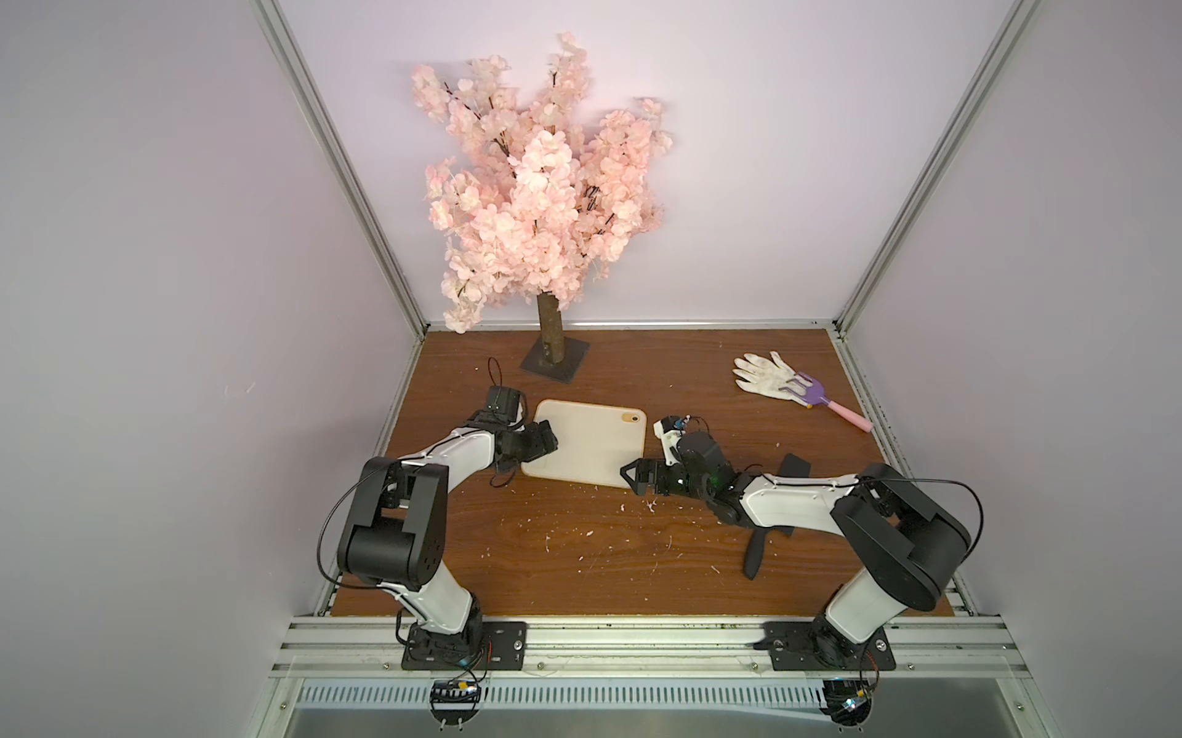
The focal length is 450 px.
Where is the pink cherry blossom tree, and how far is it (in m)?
(531, 232), 0.658 m
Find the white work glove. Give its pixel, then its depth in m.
(756, 375), 1.122 m
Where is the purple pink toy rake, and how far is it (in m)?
(815, 395), 1.068 m
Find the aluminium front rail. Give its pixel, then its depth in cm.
(636, 649), 76.0 cm
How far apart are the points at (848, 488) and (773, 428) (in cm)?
52.8
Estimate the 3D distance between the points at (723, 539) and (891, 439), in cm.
51.9
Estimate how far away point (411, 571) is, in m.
0.46
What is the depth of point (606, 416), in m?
1.07
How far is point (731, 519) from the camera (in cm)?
67.3
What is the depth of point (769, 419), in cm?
104.9
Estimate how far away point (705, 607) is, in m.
0.79
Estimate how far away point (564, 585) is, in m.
0.82
